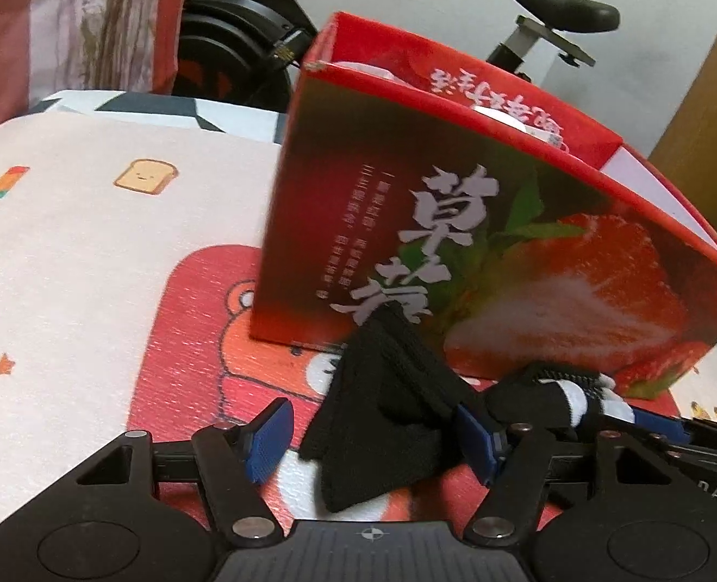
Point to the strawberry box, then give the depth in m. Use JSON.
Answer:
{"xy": [490, 250], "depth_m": 0.150}

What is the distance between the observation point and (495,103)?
12.27 inches

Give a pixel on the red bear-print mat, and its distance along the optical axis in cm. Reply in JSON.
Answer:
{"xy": [186, 380], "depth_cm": 16.2}

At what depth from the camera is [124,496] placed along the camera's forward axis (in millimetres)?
60

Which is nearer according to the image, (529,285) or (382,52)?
(529,285)

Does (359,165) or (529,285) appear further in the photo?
(529,285)

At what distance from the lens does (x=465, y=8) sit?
0.854 metres

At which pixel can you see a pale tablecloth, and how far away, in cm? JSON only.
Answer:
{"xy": [55, 250], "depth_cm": 18.3}

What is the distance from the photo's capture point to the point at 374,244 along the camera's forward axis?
148mm

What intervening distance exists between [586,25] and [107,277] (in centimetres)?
86.9

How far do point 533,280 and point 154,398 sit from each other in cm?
16.7

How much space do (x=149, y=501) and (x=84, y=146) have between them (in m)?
0.313

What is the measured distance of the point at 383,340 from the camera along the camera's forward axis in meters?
0.162

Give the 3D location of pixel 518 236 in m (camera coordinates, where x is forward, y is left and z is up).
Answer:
(0.145, -0.060, 0.021)

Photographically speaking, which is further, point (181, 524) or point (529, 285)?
point (529, 285)

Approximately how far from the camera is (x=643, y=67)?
23.68 inches

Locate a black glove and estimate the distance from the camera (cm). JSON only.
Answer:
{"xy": [381, 424], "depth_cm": 14.8}

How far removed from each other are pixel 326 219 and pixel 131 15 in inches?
20.93

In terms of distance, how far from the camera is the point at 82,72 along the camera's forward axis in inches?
14.17

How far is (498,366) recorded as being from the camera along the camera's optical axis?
0.201 meters

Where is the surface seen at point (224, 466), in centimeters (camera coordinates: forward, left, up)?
(8.1, 3.0, -3.8)
